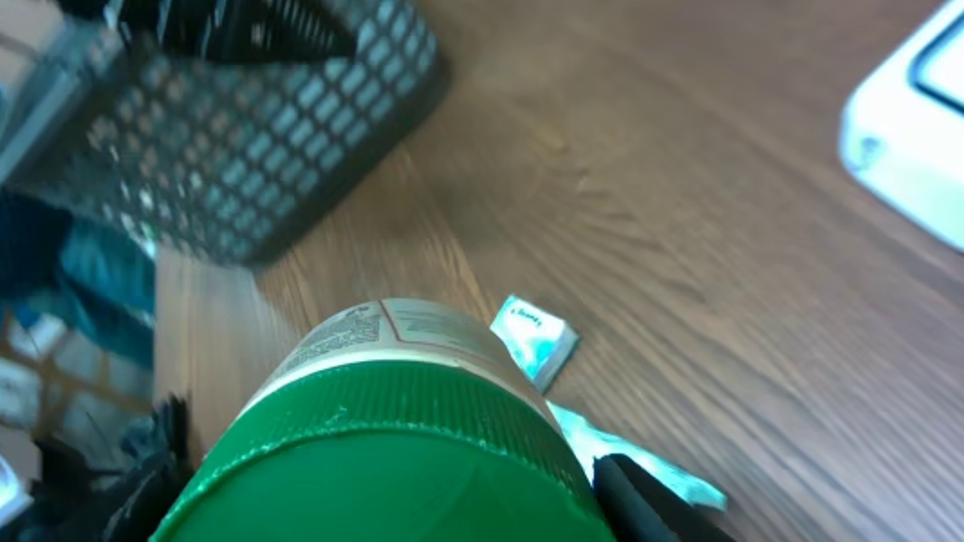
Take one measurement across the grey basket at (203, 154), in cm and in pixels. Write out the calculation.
Actual size: about 39.6 cm
Opposite edges: (26, 191), (438, 51)
Size in the image = sqrt((438 - 26)^2 + (191 - 51)^2) = 435 px
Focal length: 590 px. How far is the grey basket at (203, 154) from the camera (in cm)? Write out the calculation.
Depth = focal length * actual size / size in the image = 590 * 39.6 / 435 = 53.7 cm
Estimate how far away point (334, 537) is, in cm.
7.0
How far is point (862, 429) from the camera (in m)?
0.28
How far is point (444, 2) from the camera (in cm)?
71.4
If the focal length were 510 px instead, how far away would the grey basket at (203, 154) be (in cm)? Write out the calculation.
Depth = focal length * actual size / size in the image = 510 * 39.6 / 435 = 46.4 cm
